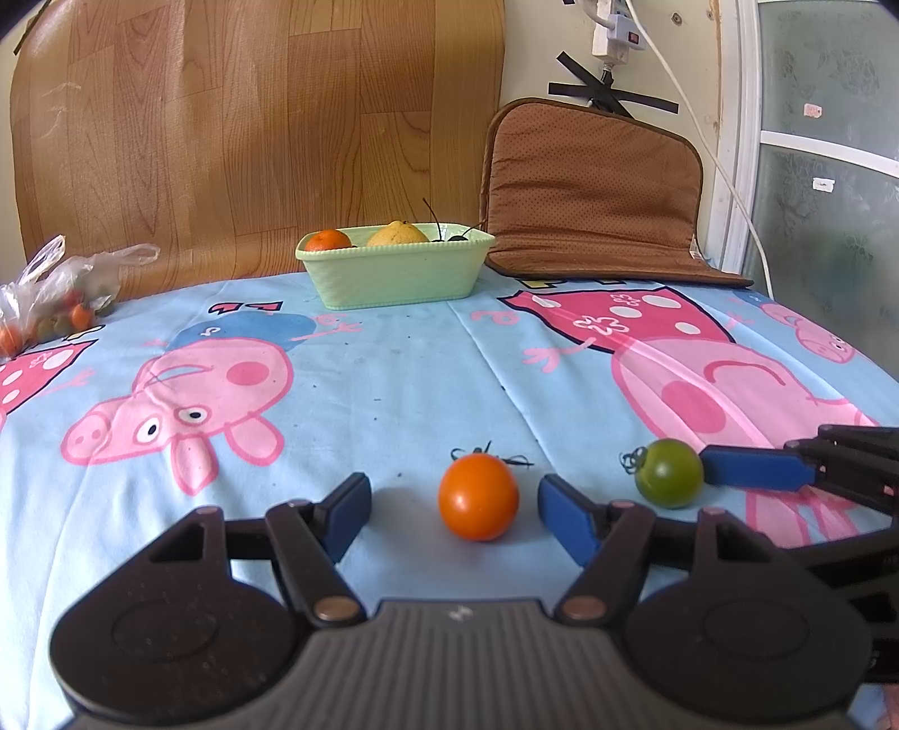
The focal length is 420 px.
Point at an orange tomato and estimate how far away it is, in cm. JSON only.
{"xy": [478, 497], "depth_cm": 13.4}
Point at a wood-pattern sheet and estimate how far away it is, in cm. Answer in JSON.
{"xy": [253, 129], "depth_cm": 39.3}
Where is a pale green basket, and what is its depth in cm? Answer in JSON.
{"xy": [394, 268], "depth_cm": 31.8}
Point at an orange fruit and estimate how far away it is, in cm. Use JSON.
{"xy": [327, 240], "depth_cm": 31.0}
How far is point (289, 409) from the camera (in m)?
0.207
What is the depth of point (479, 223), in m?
0.527
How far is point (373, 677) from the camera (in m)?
0.042
